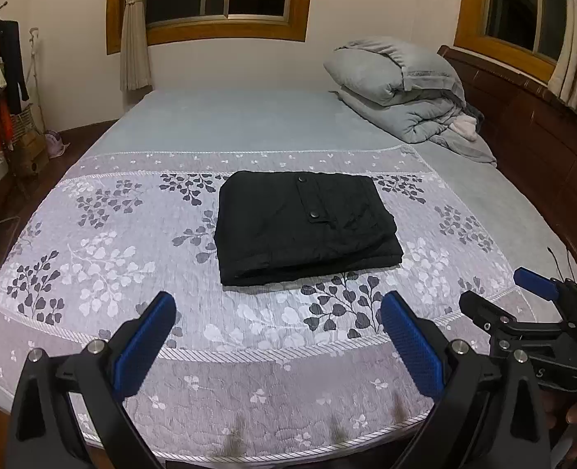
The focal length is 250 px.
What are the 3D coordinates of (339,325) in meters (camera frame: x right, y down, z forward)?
(0.081, 0.144, 0.376)

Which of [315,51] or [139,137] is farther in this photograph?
[315,51]

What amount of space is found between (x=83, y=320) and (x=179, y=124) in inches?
34.71

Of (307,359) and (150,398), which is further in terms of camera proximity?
(307,359)

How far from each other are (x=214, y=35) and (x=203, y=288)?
2136 mm

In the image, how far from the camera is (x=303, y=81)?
1936mm

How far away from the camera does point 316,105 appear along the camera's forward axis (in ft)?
4.13

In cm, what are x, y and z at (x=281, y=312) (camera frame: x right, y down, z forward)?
(-1.1, 12.1, 37.9)

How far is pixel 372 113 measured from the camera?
1104 mm

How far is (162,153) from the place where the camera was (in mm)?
726

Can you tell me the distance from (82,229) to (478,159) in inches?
63.45

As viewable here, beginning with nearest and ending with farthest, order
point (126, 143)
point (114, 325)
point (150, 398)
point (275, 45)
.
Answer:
point (150, 398) → point (114, 325) → point (126, 143) → point (275, 45)

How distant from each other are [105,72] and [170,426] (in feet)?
8.38

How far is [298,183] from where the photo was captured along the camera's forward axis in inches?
19.29

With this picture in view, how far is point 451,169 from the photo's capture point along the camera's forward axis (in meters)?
0.86

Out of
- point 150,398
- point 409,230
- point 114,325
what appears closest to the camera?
point 150,398

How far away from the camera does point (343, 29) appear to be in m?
1.62

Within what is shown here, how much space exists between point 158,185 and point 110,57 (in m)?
2.01

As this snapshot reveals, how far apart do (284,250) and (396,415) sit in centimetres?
30.9

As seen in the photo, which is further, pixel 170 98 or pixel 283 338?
pixel 170 98

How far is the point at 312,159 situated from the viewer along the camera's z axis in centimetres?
79.4

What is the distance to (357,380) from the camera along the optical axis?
0.31 meters

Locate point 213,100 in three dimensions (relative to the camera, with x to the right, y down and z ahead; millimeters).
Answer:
(-406, -728, 1191)
